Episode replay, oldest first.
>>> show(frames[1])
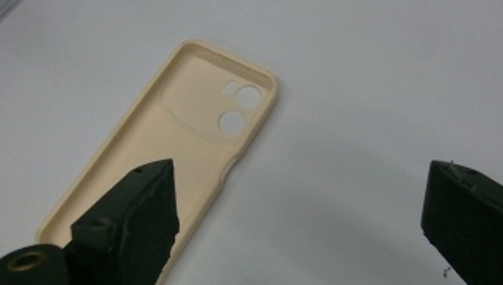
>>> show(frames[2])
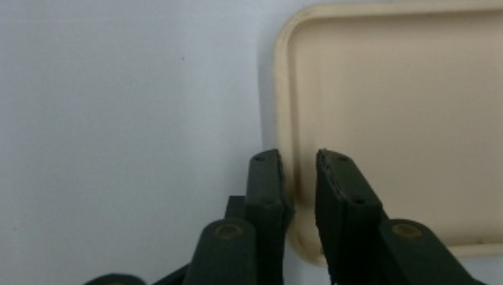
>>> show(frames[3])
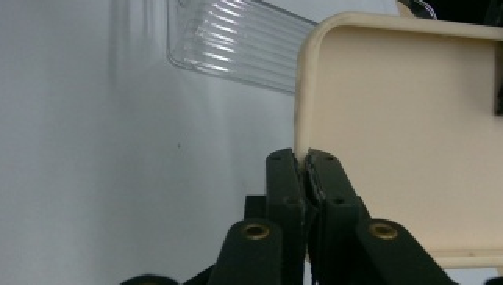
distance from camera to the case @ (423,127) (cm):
12
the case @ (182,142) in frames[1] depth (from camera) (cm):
22
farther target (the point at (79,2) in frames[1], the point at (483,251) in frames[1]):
point at (79,2) in frames[1]
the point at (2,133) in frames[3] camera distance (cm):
17
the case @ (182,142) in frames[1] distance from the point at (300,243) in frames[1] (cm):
10
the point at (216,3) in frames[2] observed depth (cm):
11
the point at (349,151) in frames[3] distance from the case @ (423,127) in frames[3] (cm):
3
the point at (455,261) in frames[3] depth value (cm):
12
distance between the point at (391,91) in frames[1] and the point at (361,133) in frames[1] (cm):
4
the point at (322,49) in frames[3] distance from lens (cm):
11
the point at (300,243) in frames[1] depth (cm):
19
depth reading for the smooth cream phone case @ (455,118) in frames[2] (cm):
11
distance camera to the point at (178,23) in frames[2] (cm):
11
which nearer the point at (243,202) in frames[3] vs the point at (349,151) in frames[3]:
point at (349,151) in frames[3]
